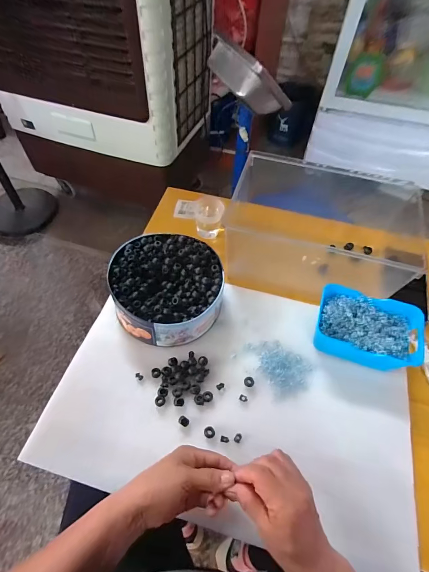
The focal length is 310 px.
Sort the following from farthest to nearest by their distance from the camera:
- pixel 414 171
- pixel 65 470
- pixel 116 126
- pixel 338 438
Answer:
pixel 414 171
pixel 116 126
pixel 338 438
pixel 65 470

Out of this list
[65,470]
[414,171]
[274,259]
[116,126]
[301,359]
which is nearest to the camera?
[65,470]

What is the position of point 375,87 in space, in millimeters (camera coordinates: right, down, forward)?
(632, -779, 1332)

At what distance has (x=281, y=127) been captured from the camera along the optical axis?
1804mm

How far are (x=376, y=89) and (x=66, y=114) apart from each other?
3.954ft

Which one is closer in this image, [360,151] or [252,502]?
[252,502]

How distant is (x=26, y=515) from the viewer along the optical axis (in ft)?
2.470

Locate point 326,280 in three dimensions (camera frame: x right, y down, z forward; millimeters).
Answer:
(224, -8, 641)

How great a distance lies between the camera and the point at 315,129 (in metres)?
1.444

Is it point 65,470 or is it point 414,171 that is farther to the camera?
point 414,171

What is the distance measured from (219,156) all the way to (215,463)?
49.73 inches

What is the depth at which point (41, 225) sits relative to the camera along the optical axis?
1.463m

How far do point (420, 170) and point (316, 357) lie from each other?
4.392 ft

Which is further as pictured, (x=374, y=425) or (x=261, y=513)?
(x=374, y=425)

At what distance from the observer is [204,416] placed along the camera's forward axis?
43.7cm

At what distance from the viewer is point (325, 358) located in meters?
0.497

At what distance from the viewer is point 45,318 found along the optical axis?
1.096 m

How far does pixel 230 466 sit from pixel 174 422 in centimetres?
11.1

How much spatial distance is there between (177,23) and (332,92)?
0.744 meters

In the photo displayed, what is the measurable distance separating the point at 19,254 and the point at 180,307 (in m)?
1.202

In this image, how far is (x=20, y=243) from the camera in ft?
4.531

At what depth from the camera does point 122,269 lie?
0.510 meters

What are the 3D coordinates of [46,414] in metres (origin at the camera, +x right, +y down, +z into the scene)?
(-0.236, 0.181, 0.405)
